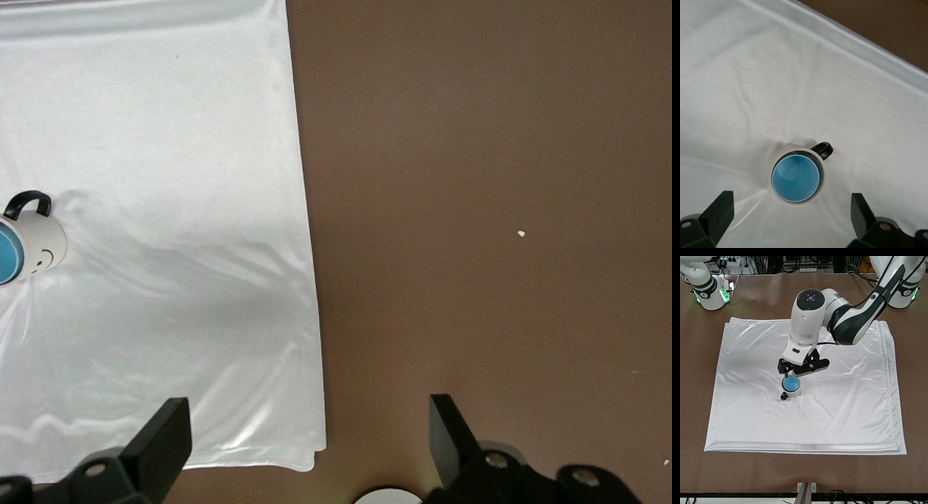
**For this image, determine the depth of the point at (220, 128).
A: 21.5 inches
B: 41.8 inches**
A

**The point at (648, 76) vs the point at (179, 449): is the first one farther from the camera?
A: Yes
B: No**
A

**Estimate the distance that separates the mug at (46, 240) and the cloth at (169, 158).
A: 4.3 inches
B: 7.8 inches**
B

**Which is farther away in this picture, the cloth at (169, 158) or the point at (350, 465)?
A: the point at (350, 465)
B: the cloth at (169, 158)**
A

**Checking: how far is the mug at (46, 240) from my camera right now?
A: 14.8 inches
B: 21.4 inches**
B

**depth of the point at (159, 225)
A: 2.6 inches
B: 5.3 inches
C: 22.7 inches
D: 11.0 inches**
C

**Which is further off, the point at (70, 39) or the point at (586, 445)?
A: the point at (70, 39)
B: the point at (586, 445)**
B

